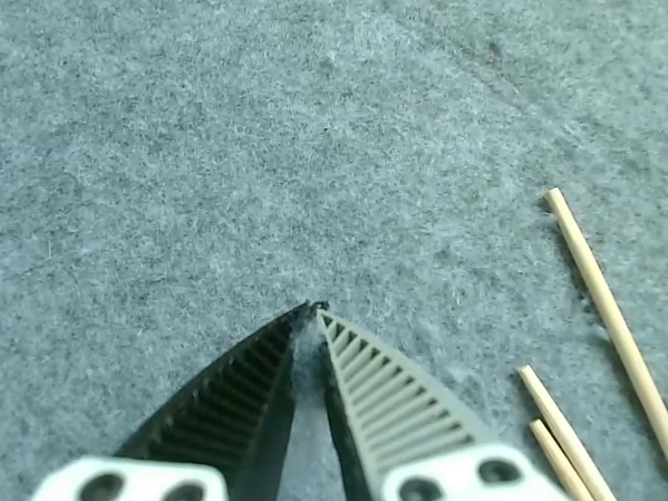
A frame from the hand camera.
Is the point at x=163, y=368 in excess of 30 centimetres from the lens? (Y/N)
N
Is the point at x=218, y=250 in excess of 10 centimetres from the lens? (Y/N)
Y
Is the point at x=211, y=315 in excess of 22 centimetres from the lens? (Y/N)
N
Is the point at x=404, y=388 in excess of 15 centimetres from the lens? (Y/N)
N
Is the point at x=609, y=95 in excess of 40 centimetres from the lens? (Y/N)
N
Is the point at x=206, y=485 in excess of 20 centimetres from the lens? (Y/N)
N
